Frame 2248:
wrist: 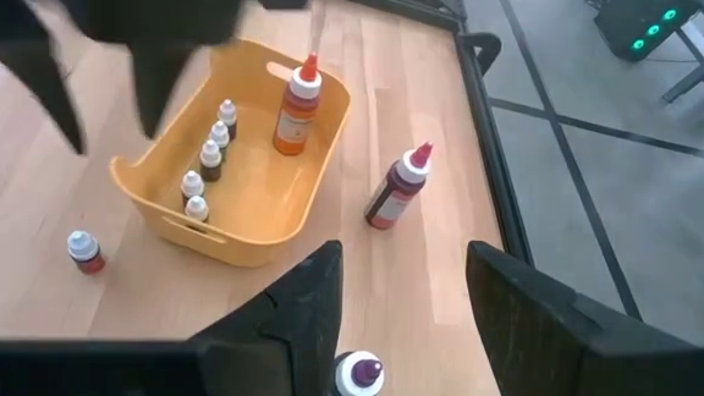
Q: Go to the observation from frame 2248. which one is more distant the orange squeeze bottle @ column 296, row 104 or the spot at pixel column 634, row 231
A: The spot at pixel column 634, row 231
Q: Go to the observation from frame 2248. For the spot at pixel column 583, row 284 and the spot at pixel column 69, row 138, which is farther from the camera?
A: The spot at pixel column 583, row 284
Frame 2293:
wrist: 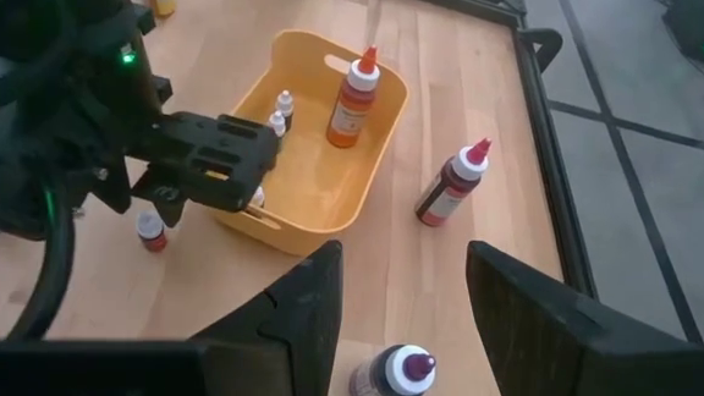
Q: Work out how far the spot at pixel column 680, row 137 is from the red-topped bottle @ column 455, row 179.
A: 249.6 cm
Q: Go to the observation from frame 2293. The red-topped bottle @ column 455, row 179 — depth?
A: 34.8 cm
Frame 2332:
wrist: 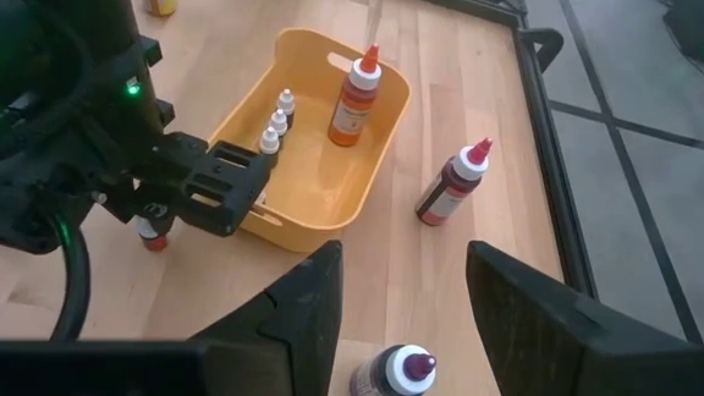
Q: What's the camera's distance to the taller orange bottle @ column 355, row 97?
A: 37.0 cm
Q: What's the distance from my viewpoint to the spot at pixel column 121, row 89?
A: 18.2 cm
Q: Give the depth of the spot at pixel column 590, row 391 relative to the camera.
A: 5.5 cm
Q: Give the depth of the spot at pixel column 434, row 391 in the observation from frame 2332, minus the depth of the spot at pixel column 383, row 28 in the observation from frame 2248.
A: -29.7 cm
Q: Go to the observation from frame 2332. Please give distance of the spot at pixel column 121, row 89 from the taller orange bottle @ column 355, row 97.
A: 22.1 cm
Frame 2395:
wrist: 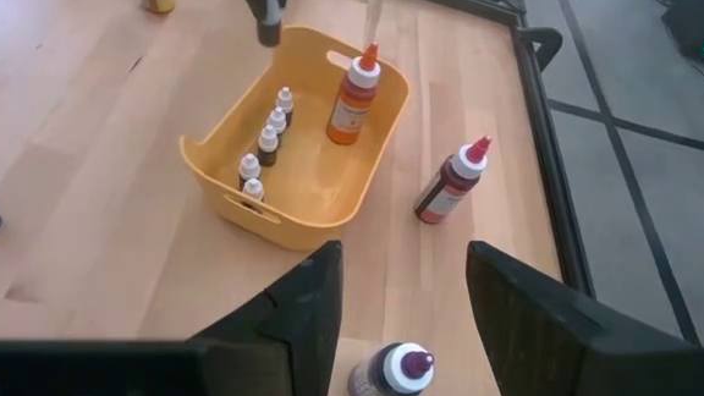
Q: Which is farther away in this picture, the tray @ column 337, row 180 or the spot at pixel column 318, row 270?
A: The tray @ column 337, row 180
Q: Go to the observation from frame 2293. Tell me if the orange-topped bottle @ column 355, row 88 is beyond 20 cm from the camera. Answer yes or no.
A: Yes
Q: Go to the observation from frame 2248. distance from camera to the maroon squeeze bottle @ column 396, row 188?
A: 36.2 cm
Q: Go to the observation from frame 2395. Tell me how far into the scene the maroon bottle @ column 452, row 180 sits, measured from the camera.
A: 35.2 cm
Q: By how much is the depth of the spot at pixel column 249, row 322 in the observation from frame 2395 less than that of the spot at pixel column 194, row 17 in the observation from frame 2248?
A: 6.0 cm
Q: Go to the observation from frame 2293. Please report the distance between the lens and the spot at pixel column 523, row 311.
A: 7.3 cm
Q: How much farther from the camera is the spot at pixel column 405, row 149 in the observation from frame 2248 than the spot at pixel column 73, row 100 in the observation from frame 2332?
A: 32.6 cm
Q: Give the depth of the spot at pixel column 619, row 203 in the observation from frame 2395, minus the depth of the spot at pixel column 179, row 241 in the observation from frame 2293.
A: 140.1 cm
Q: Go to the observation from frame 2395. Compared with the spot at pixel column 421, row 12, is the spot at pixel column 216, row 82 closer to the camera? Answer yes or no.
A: Yes
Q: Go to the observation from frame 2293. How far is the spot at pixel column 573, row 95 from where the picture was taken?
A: 210.3 cm
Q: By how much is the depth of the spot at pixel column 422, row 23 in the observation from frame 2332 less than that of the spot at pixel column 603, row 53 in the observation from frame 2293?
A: 185.1 cm
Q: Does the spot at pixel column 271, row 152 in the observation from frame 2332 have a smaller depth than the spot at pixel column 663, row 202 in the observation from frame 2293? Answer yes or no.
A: Yes
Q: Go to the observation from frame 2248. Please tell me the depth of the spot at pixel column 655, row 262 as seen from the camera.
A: 176.5 cm
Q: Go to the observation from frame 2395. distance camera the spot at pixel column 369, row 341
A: 33.3 cm
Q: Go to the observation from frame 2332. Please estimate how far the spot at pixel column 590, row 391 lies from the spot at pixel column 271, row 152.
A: 34.0 cm
